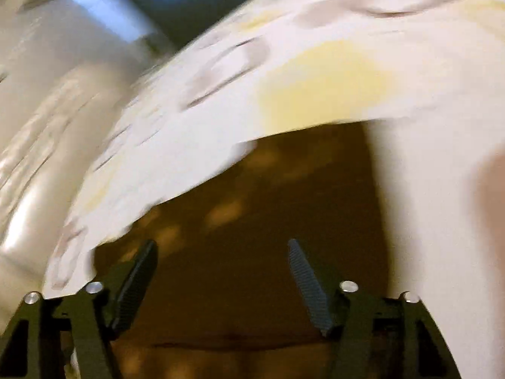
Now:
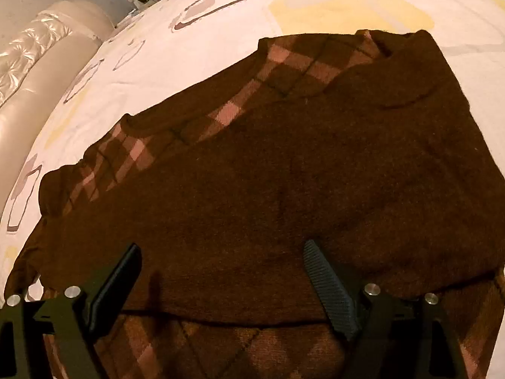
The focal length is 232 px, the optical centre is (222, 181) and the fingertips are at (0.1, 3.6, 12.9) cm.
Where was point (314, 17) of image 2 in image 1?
[298, 98]
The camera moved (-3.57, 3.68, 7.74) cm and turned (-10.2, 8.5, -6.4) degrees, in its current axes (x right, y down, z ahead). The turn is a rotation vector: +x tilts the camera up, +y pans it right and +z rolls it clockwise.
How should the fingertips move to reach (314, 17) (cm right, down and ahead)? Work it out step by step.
Same point in image 1: (298, 98)
Lens distortion: too large to triangulate
Depth by eye ~ 19.6 cm
Right of the camera ~ 10.4 cm
Down from the camera ~ -18.4 cm
From the fingertips = (right, down, depth) - fingertips = (10.4, -18.4, 19.6) - (0.1, 3.6, 12.9) = (10.3, -22.0, 6.7) cm
Is that point where the fingertips would close? no
